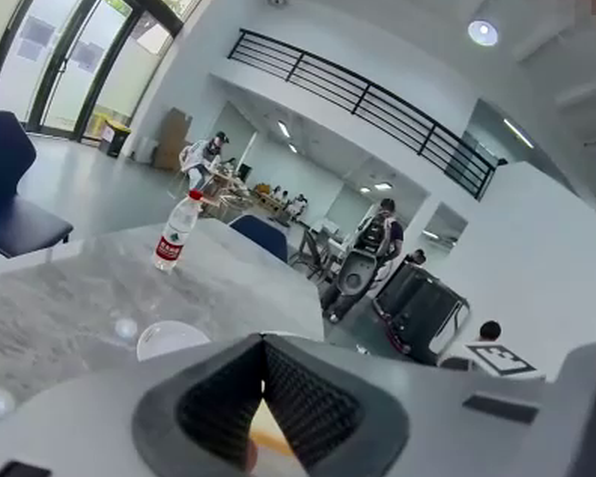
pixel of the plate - [170, 339]
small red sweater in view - no
